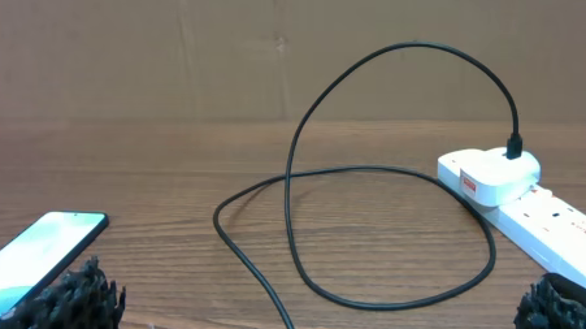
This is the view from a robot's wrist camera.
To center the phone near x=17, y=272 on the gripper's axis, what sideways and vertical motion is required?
27.6 centimeters to the left, then 18.8 centimeters down
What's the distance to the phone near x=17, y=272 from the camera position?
about 36.7 centimeters
